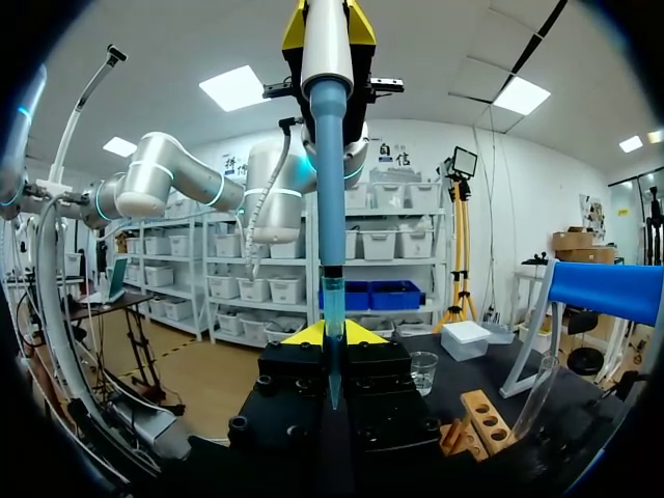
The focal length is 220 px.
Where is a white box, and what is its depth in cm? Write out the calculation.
Pixel: (379, 243)
Edge pixels: (363, 245), (394, 245)
Size in the image = 394 - 363 = 31 px
True size ~ 25.0 cm
Depth = focal length * true size / size in the image = 220 * 25.0 / 31 = 177.4 cm
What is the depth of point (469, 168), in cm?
150.0
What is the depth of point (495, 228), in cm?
214.9
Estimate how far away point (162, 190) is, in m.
0.34
